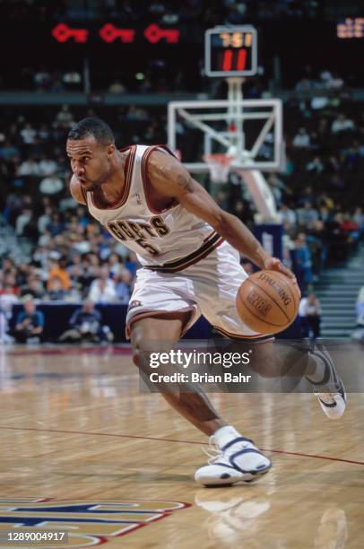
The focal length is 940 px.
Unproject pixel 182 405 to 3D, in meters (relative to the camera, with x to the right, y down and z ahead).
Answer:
(0.00, 0.67, 4.82)

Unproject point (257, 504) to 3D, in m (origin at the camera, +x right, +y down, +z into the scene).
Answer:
(0.34, 1.02, 4.18)

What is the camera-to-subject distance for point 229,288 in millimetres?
5266

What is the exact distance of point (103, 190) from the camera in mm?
5148

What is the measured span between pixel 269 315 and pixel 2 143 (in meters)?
20.5

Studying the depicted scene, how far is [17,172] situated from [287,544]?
67.6ft

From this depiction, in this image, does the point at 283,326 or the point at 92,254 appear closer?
the point at 283,326

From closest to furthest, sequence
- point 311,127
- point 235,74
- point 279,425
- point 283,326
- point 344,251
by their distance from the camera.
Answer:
point 283,326 < point 279,425 < point 235,74 < point 344,251 < point 311,127

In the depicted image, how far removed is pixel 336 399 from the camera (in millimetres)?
5590

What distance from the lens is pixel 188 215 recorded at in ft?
17.1

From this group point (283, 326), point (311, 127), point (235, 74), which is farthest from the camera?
point (311, 127)

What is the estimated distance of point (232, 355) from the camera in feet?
30.9

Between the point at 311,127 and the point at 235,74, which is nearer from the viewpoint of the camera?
the point at 235,74

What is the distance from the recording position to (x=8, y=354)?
14.0 meters

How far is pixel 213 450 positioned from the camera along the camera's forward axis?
17.0 ft

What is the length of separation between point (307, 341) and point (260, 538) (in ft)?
34.5

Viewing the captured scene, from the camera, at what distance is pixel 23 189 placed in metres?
23.0

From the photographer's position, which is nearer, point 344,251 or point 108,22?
point 344,251

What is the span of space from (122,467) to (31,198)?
18.1 m

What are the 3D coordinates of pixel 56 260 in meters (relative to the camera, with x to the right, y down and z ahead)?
(-2.34, -0.26, 17.53)

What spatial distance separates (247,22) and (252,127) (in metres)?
8.01

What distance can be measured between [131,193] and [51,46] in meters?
22.4

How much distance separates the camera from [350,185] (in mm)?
21812
